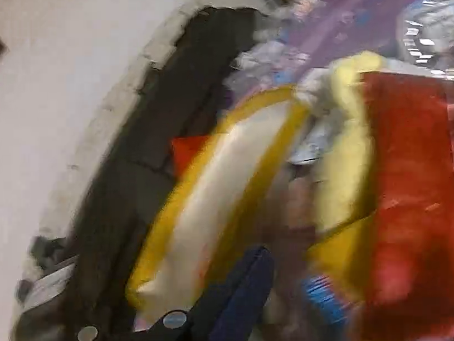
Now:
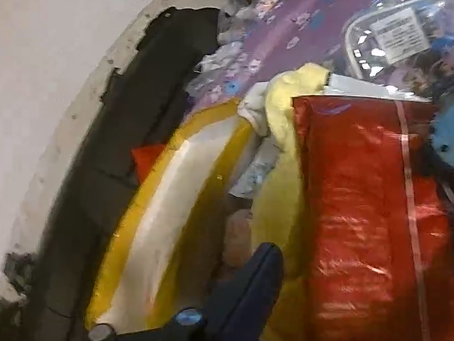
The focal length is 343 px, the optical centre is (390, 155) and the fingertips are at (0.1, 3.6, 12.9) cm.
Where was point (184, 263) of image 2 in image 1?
[241, 229]
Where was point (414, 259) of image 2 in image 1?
out of view
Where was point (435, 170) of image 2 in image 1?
out of view
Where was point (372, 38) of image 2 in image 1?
[422, 30]
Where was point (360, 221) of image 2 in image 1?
[417, 171]
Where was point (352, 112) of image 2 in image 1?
[412, 84]
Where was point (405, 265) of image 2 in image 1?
out of view
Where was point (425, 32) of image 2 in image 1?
out of view
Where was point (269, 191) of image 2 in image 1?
[334, 154]
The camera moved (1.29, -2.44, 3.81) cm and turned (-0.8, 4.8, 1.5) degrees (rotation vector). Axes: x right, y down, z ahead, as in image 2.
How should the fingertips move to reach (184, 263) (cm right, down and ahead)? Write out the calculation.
In image 1: (241, 229)
Lens distortion: too large to triangulate
Estimated depth ≈ 22.3 cm
Right of the camera ≈ -16.1 cm
Down from the camera ≈ 8.4 cm
Offset = (right, down, depth) − fingertips = (-16.1, 8.4, 22.3) − (0.1, 3.6, 12.9) = (-16.2, 4.8, 9.4) cm
Between the fingers? no
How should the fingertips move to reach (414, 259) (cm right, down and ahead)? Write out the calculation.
In image 1: out of view, so can't triangulate
Estimated depth ≈ 14.0 cm
Right of the camera ≈ 1.0 cm
Down from the camera ≈ 4.4 cm
Offset = (right, down, depth) − fingertips = (1.0, 4.4, 14.0) − (0.1, 3.6, 12.9) = (0.9, 0.8, 1.1) cm
Between the fingers? maybe
